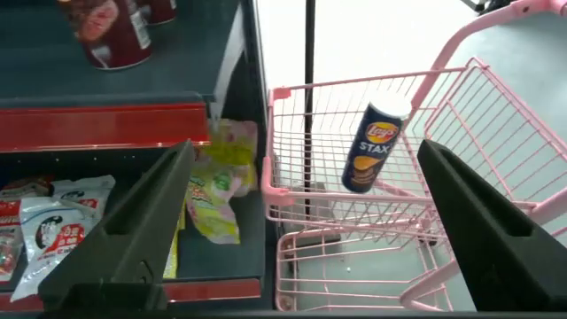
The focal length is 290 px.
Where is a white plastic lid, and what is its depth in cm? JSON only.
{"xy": [391, 103], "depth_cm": 46.0}
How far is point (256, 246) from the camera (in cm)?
60.2
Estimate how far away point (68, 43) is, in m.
0.359
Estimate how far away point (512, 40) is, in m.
2.400
